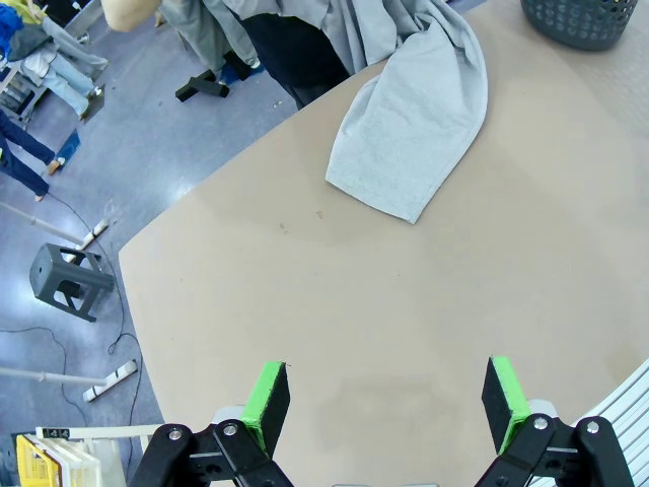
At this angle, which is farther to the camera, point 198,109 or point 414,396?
point 198,109

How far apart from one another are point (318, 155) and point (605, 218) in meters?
0.40

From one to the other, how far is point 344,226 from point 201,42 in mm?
1817

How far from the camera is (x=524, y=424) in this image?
0.08 metres

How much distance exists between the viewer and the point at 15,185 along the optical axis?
277.8 cm

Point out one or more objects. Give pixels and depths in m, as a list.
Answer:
- training pants [416, 126]: 0.481 m
- grey stool [66, 279]: 1.553 m

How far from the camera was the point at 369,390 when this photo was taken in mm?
406

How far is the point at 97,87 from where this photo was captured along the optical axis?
100.16 inches

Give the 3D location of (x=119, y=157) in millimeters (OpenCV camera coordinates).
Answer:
(-1338, -592, 2095)

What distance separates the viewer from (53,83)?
209.3 cm

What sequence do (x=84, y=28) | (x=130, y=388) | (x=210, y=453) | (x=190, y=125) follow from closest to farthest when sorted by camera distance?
1. (x=210, y=453)
2. (x=130, y=388)
3. (x=190, y=125)
4. (x=84, y=28)

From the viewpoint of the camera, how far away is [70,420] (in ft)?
5.58

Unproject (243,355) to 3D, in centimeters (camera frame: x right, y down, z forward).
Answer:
(-10.9, 14.5, 47.6)

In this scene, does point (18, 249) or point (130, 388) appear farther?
point (18, 249)

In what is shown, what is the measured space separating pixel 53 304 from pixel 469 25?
6.790 feet

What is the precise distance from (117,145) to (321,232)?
7.465 ft

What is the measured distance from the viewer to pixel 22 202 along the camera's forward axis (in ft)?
8.45

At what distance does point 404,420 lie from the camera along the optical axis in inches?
15.04
